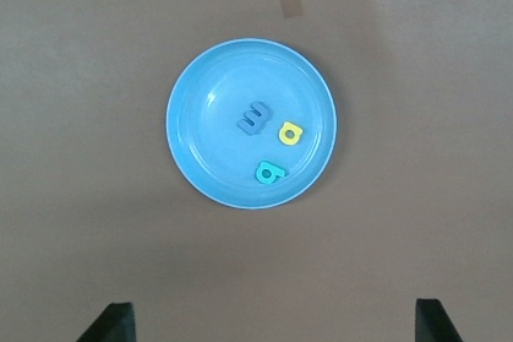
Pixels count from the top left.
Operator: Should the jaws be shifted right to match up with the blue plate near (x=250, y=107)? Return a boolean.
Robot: False
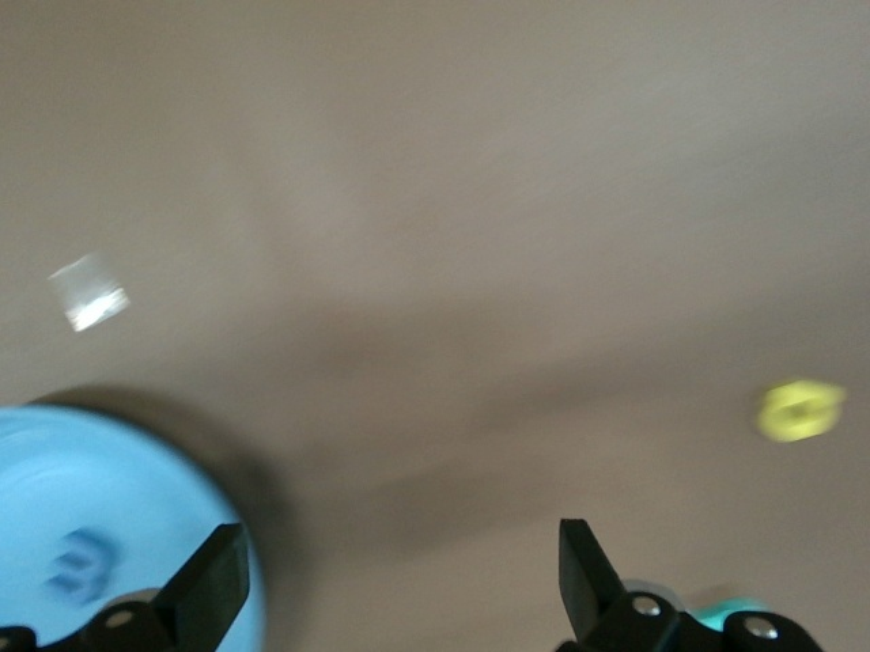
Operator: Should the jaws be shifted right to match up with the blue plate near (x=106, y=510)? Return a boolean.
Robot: False
